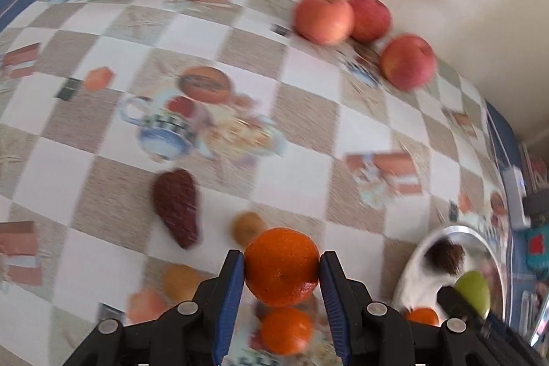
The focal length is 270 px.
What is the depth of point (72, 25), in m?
0.199
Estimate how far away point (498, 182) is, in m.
0.351
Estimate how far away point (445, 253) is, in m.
0.245
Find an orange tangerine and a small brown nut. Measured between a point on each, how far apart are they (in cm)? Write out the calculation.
Orange tangerine: pixel (282, 266), depth ≈ 11.8 cm
Small brown nut: pixel (248, 226), depth ≈ 18.5 cm
Offset across the image ≈ 2.4 cm
Depth offset = 18.5 - 11.8 = 6.7 cm
Straight-line distance = sqrt(offset across the image^2 + depth offset^2) = sqrt(2.4^2 + 6.7^2) = 7.1 cm
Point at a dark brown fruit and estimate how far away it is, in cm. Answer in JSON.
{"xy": [178, 207], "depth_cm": 16.9}
